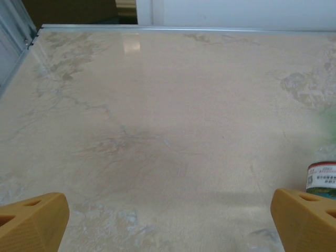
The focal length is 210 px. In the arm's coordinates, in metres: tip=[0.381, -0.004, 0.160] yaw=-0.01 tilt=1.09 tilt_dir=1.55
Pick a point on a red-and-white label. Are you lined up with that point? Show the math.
Red-and-white label: at (321, 178)
Spot straight below the gripper: (165, 240)
Gap right in the image ≈ 0.151 m
Gap up in the image ≈ 0.047 m
Image right, in the arm's axes = (cos(yaw), sin(yaw)) = (cos(-0.01), sin(-0.01)) = (1.000, -0.010)
Image up, in the arm's axes = (-sin(yaw), cos(yaw)) = (0.010, 1.000)
Move = gap right · image right + gap up · image up = 0.151 · (1.000, -0.010) + 0.047 · (0.010, 1.000) = (0.151, 0.045) m
New position = tip + move = (0.381, -0.004) + (0.151, 0.045) = (0.532, 0.041) m
Distance to move = √(0.151² + 0.045²) = 0.158 m
Lined up (within 0.02 m)? 0.158 ≥ 0.02, so no
